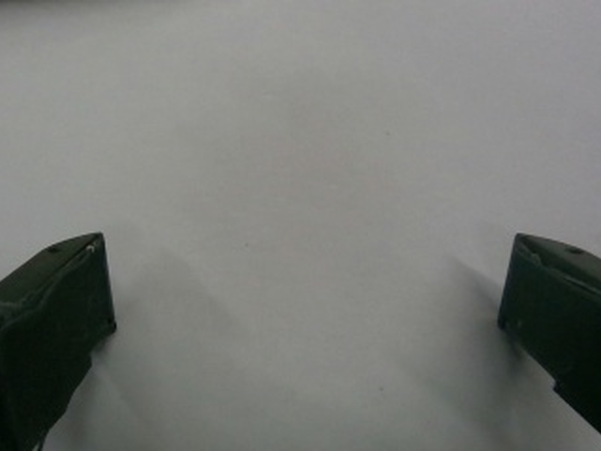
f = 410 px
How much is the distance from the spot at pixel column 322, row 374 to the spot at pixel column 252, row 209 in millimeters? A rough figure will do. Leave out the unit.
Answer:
46
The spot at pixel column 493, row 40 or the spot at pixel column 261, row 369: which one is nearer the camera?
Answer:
spot at pixel column 261, row 369
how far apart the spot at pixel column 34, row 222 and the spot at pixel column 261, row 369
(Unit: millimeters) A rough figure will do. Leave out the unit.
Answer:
74
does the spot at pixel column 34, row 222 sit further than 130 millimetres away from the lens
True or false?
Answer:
false
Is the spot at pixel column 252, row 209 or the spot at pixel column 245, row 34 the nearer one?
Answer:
spot at pixel column 252, row 209
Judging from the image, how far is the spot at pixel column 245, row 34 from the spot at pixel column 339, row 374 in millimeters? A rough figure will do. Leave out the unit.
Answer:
116
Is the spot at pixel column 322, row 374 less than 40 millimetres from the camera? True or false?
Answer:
false
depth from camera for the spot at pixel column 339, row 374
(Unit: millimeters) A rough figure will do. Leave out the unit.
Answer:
96
